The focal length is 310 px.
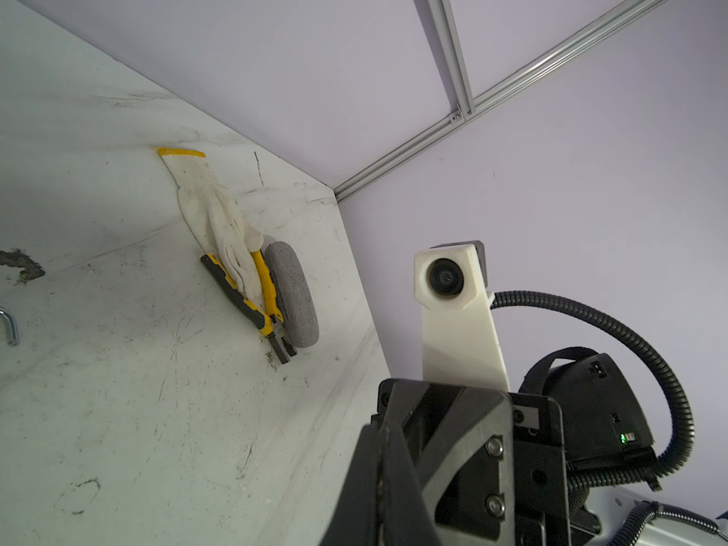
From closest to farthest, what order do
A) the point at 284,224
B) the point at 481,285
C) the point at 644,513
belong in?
the point at 481,285 < the point at 644,513 < the point at 284,224

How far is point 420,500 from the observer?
0.212ft

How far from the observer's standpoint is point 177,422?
1.002 feet

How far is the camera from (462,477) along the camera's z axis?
5.24 inches

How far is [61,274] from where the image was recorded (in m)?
0.27

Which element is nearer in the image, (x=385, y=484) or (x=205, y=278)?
(x=385, y=484)

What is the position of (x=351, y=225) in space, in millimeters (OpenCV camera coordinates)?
(-35, -126, 866)

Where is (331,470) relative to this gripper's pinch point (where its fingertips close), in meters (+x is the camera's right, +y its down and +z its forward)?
(-0.051, 0.214, 0.352)

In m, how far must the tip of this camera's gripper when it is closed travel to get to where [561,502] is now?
0.10

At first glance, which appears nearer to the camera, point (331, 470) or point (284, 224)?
point (331, 470)

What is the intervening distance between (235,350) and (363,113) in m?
0.50

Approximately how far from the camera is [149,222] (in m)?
0.36

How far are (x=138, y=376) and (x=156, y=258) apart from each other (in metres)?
0.12

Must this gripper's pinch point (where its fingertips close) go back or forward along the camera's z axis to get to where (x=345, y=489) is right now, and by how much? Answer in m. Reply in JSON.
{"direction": "back", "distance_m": 0.026}

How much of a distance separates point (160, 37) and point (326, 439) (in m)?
0.56

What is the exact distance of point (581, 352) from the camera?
20.5cm

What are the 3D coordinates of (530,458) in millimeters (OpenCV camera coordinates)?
(81, 84, 145)

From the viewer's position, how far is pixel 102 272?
0.985 ft

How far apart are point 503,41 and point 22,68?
0.69m

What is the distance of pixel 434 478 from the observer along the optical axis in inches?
3.97

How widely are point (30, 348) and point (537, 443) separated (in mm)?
344

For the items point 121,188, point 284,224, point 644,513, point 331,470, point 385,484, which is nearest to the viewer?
point 385,484

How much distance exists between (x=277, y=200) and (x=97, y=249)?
1.032 feet

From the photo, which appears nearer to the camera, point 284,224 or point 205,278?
point 205,278

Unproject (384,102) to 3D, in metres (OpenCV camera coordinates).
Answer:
(0.044, -0.332, 0.631)

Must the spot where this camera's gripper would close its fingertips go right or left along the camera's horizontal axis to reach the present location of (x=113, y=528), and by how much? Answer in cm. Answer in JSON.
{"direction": "left", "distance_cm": 19.0}

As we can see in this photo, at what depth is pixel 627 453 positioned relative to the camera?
17.3 cm
